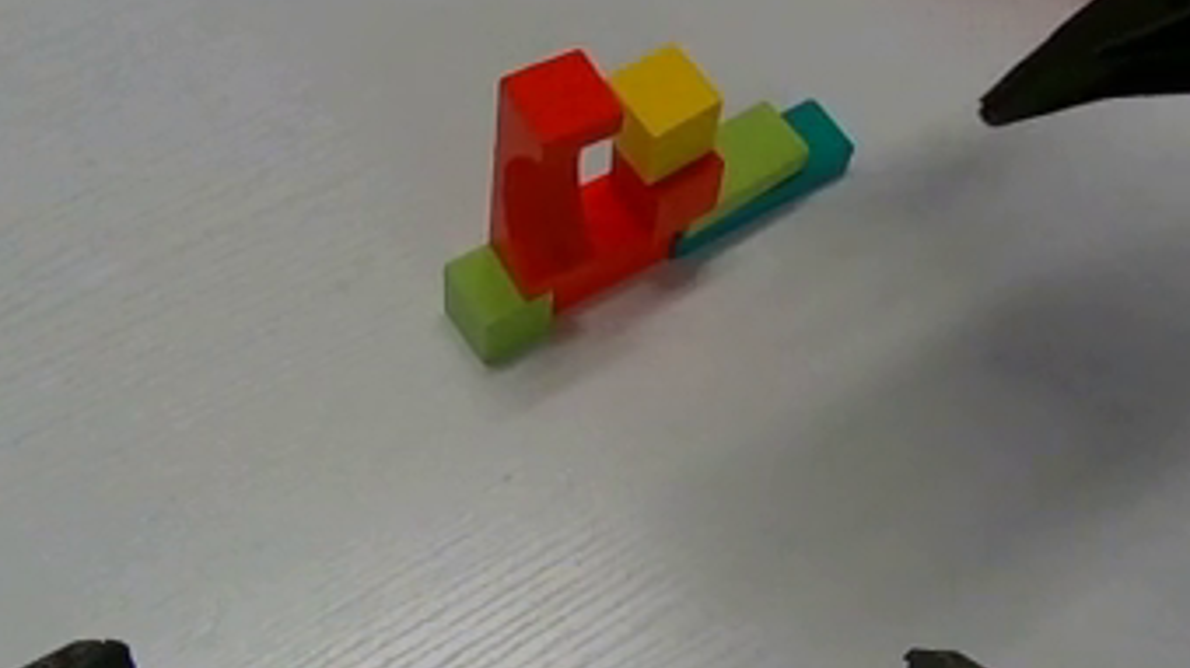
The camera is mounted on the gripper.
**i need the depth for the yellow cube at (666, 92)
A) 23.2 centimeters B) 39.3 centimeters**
B) 39.3 centimeters

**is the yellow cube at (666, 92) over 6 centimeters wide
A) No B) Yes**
A) No

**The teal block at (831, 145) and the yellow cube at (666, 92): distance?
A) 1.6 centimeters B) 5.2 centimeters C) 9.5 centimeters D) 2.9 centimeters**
C) 9.5 centimeters

